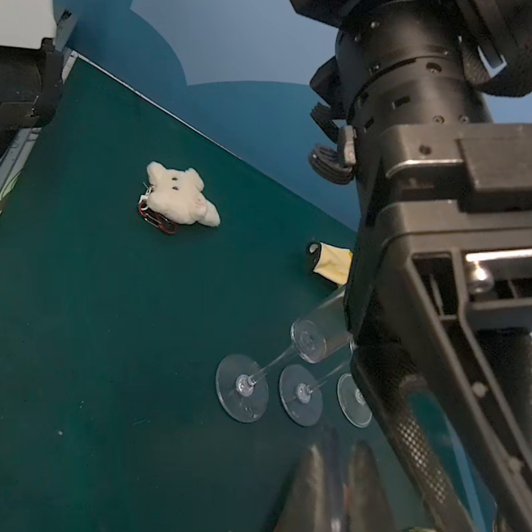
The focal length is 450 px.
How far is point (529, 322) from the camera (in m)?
0.12
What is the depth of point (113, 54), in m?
0.67
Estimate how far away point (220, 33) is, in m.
0.67
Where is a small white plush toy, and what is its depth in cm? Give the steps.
Position in the image: (176, 198)
Edge pixels: (178, 222), (188, 169)
Size in pixels = √((188 − 178)² + (222 − 169)²) = 54 px
Real size ≈ 6.6 cm
Distance from the camera = focal length × real size ÷ size in pixels = 450 × 6.6 ÷ 54 = 55.0 cm
